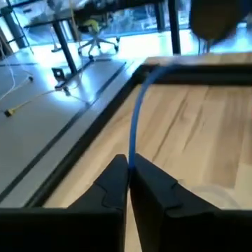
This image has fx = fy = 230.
Seen from the camera, of the spot at pixel (40,51) and the spot at pixel (27,110) the further one is the spot at pixel (40,51).
The distance between the camera and the spot at pixel (24,138) comes out to 2.06 m.
The spot at pixel (190,80) has a depth from the camera of 0.57 m.
The spot at pixel (11,87) and the spot at pixel (229,57) sit about 3.22 m from each other.
